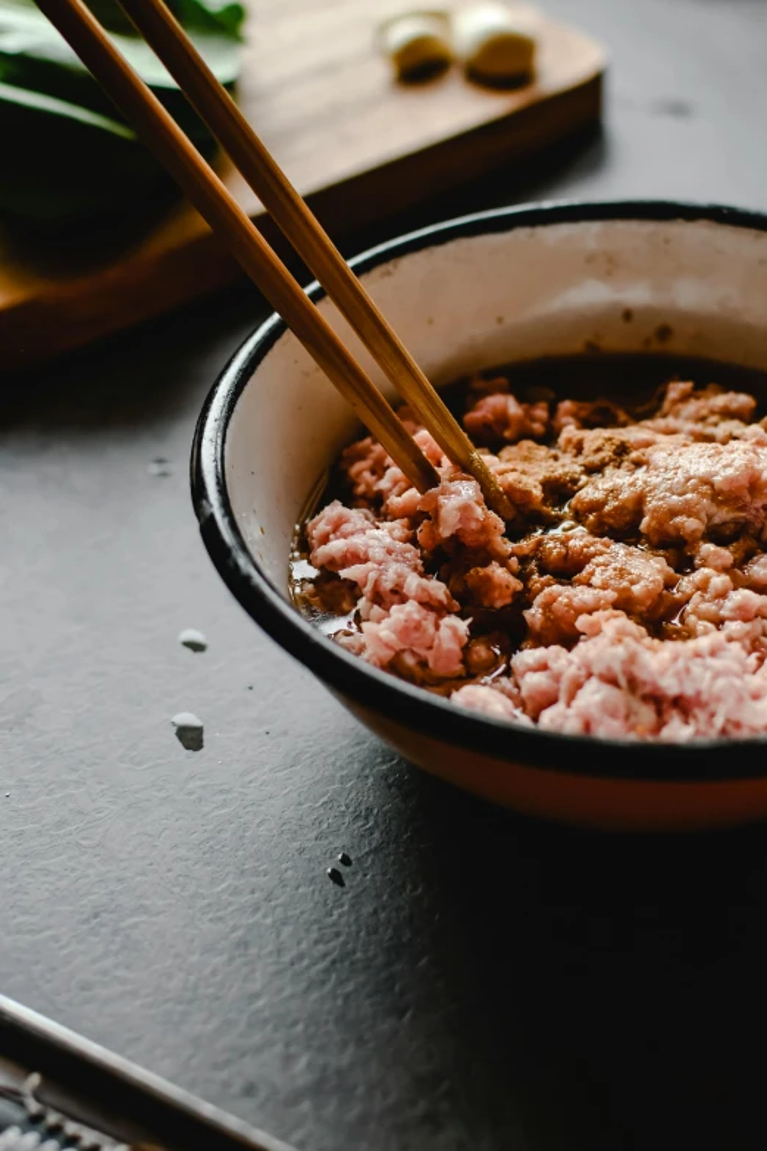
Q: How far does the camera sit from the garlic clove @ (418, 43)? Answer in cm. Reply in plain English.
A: The camera is 58.0 cm from the garlic clove @ (418, 43).
